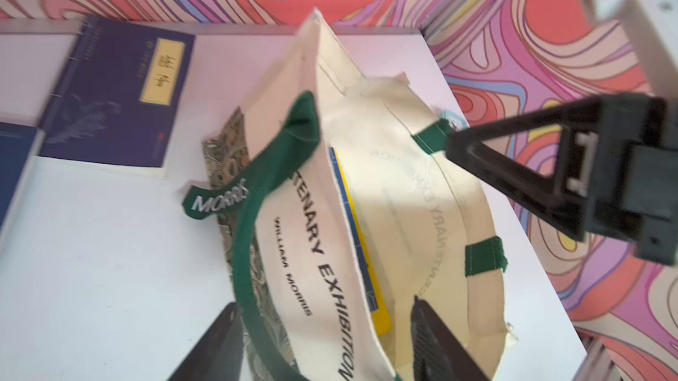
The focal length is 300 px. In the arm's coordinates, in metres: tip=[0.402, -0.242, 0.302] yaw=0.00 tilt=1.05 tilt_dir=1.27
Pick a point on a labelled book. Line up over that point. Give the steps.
Labelled book: pixel (108, 117)
Where the gripper would land: (199, 326)
Offset right in the picture: about -0.135 m
Offset up in the picture: about 0.192 m
Picture right, in the arm's axes = (cos(yaw), sin(yaw)) = (cos(0.00), sin(0.00)) = (1.000, 0.000)
Picture up, in the arm's axes = (-sin(yaw), cos(yaw)) = (0.000, 1.000)
Move = offset right * picture right + offset up * picture up = -0.135 * (1.000, 0.000) + 0.192 * (0.000, 1.000) = (-0.135, 0.192) m
Goal = tip + move = (0.402, -0.242) + (-0.135, 0.192) = (0.267, -0.050) m
Distance to move = sqrt((-0.135)^2 + 0.192^2) = 0.235 m
Lined up before the move (within 0.02 m)? 0.235 >= 0.02, so no
